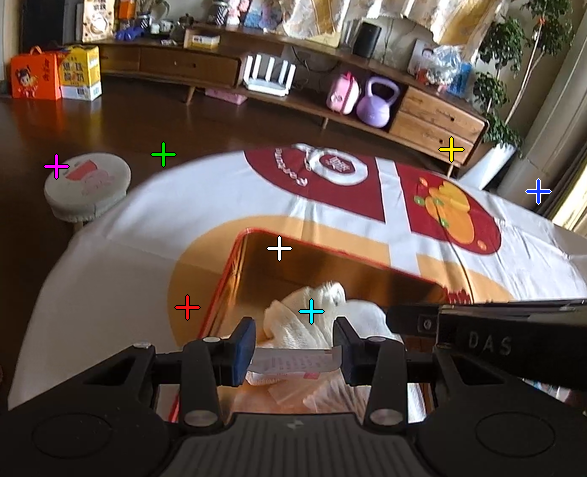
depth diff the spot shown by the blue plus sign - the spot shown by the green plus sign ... 26.9 centimetres
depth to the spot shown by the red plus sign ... 24.9 centimetres
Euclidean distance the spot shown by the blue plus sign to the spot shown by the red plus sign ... 210.5 centimetres
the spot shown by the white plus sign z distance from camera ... 25.6 centimetres
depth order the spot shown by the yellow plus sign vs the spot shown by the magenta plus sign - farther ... The spot shown by the yellow plus sign
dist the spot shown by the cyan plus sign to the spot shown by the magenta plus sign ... 138.2 centimetres
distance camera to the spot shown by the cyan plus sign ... 21.2 centimetres
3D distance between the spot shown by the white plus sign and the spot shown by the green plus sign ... 121.4 centimetres
